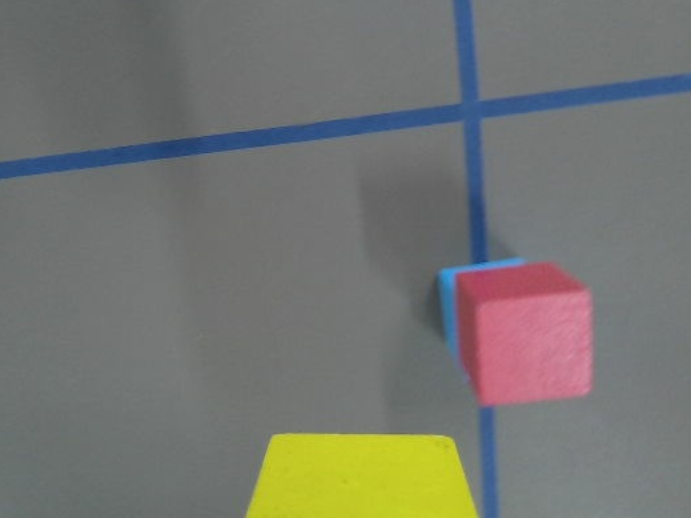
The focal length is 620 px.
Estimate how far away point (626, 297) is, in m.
0.353
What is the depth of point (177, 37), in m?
0.325
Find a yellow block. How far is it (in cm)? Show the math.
Pixel: (328, 486)
Edge pixels: (256, 486), (467, 486)
Span in the image = 467 - 256 = 211 px
Real span: about 4.9 cm
Distance from the camera = focal length * real span / span in the image = 620 * 4.9 / 211 = 14.4 cm
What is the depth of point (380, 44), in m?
0.325
